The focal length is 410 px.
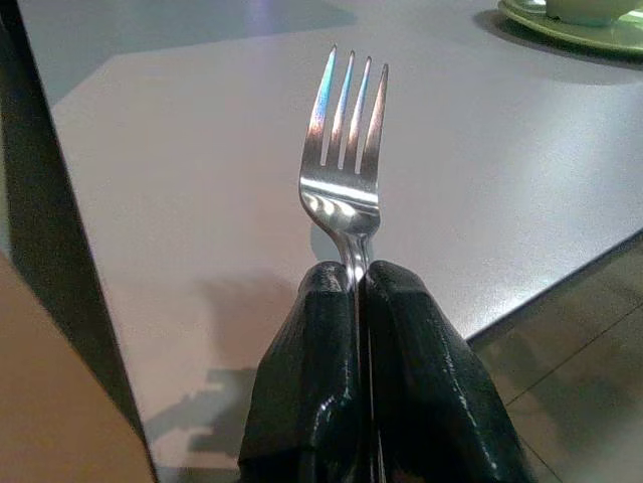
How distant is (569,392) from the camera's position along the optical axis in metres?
0.85

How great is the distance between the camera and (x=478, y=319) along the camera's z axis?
0.484 feet

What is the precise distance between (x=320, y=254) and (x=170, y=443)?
8.2 centimetres

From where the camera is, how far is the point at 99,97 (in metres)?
0.25

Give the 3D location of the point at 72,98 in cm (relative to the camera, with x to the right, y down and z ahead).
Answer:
(-15.3, -9.0, 24.4)

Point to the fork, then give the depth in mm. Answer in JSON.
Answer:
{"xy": [348, 157], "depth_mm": 137}

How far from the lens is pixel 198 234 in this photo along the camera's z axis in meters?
0.17

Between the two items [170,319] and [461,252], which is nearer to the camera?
[170,319]

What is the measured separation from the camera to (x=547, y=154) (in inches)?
9.28

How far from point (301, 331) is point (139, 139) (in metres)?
0.19

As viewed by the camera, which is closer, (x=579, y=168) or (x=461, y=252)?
(x=461, y=252)

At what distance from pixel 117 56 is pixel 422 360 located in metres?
0.32

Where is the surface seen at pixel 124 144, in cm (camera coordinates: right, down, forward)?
(-10.6, -5.3, 21.3)

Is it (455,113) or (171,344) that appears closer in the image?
(171,344)

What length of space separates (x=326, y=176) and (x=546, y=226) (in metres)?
0.12

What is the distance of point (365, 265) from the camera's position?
0.11m

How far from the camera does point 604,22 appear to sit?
40.9 centimetres

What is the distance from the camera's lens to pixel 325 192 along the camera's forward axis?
12.8cm
